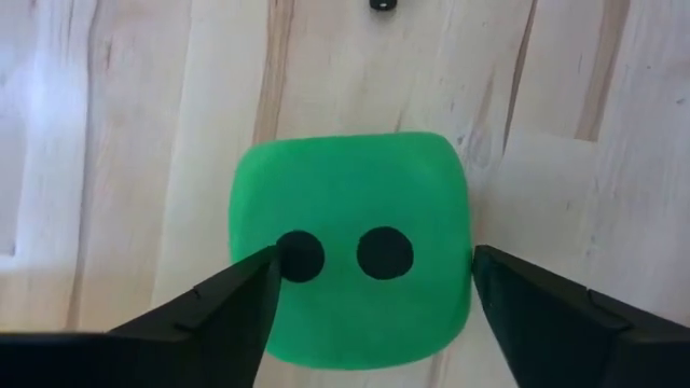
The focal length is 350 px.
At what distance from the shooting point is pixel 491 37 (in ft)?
0.574

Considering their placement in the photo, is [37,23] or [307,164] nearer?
[307,164]

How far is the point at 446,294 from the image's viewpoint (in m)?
0.108

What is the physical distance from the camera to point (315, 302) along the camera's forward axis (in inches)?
4.35

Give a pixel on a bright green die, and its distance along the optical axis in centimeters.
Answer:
(350, 253), 10.8 centimeters

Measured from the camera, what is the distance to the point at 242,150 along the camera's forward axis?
0.620ft

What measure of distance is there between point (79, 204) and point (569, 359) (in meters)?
0.239

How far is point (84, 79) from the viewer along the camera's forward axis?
0.635 feet

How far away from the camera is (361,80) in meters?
0.182

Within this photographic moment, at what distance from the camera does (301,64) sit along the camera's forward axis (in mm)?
184

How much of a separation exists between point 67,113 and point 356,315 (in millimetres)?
202

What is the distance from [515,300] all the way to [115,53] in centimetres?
22.6

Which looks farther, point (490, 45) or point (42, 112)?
point (42, 112)

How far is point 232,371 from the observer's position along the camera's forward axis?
7.3 centimetres

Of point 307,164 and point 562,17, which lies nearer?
point 307,164

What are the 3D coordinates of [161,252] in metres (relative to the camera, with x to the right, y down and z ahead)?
(-0.106, 0.032, 0.197)

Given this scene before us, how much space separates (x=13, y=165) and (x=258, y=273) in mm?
209

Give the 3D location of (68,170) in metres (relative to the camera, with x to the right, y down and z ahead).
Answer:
(-0.160, -0.015, 0.198)
